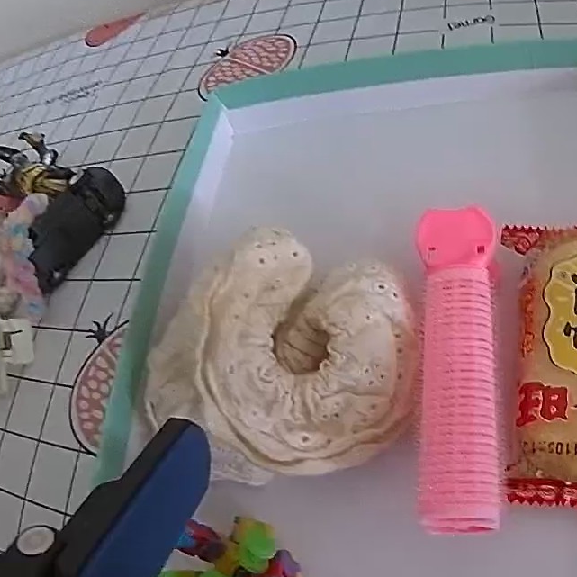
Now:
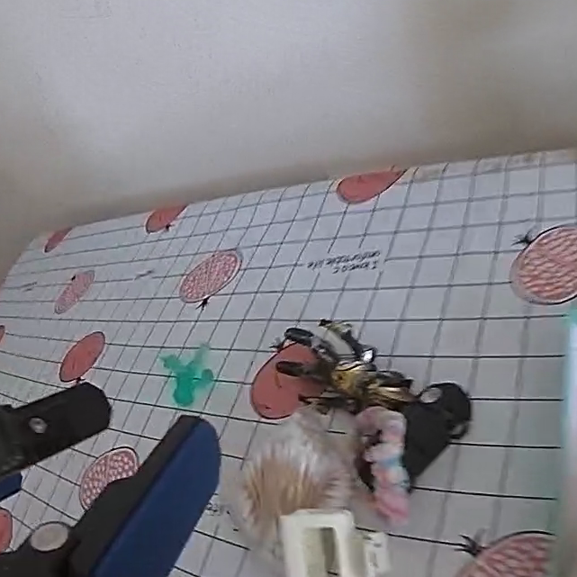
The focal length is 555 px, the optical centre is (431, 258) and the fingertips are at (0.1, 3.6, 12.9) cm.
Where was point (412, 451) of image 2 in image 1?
[53, 234]
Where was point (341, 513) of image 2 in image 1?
out of view
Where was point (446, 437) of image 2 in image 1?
[98, 226]
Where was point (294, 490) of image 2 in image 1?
out of view
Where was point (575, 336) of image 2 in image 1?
[223, 116]
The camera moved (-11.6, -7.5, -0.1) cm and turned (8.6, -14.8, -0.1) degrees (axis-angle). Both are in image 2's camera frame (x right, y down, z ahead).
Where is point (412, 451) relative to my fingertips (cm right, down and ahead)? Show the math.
Match in image 1: (53, 234)
Lens distortion: too large to triangulate
Depth by eye ≈ 28.2 cm
Right of the camera ≈ -1.1 cm
Down from the camera ≈ 10.3 cm
Offset = (right, down, depth) − fingertips = (-1.1, 10.3, 28.2) − (0.1, 3.6, 12.9) = (-1.2, 6.7, 15.3) cm
Would closing now pinch that exact spot? no
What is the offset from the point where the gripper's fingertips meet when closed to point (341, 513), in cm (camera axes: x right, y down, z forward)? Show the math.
Match in image 1: out of view, so can't triangulate
Depth by eye ≈ 25.2 cm
Right of the camera ≈ -4.5 cm
Down from the camera ≈ 12.7 cm
Offset = (right, down, depth) − fingertips = (-4.5, 12.7, 25.2) − (0.1, 3.6, 12.9) = (-4.6, 9.1, 12.3) cm
Would closing now pinch that exact spot? no
